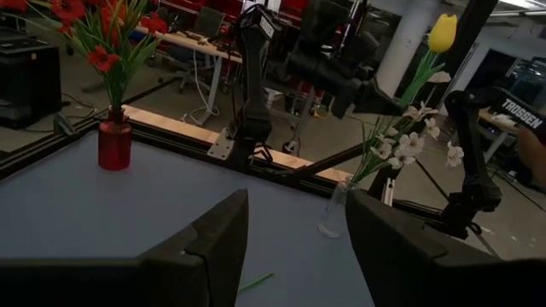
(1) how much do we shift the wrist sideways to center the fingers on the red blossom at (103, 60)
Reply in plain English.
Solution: 9.6 in to the left, more or less.
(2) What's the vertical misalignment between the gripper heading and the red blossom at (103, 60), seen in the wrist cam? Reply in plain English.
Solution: Go 2.0 in up.
